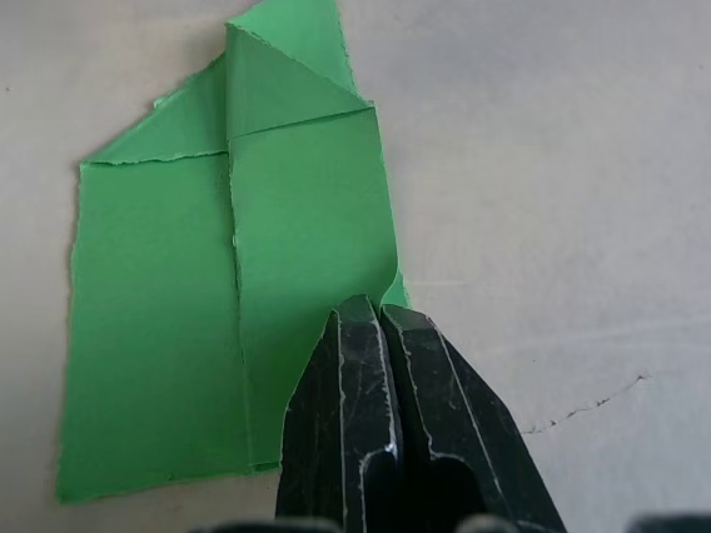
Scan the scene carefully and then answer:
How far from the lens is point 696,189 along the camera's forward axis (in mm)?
118

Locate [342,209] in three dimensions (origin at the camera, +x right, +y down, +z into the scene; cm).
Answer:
(-0.3, -1.3, 11.4)

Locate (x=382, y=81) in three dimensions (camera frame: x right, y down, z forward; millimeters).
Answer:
(7, -49, 129)

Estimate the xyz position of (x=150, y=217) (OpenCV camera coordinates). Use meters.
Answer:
(-0.048, -0.012, 0.114)

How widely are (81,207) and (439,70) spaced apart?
0.097 m

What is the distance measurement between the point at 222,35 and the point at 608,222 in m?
0.116

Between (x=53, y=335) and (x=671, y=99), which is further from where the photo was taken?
(x=671, y=99)

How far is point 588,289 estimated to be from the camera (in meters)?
0.105

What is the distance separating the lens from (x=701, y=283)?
0.108 m

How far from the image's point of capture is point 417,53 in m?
0.133

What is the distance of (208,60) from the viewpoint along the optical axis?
13.6cm

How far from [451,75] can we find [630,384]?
0.085 meters

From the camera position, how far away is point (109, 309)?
0.102 meters

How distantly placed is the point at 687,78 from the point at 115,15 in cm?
16.3

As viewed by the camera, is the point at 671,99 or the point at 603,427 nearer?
the point at 603,427

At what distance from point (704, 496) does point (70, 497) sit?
114 millimetres

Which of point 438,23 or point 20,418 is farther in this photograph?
point 438,23

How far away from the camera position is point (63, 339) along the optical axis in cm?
10.1

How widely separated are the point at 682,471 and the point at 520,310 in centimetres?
4.0

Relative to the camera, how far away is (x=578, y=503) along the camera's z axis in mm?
86

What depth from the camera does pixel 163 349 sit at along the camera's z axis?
0.098 meters
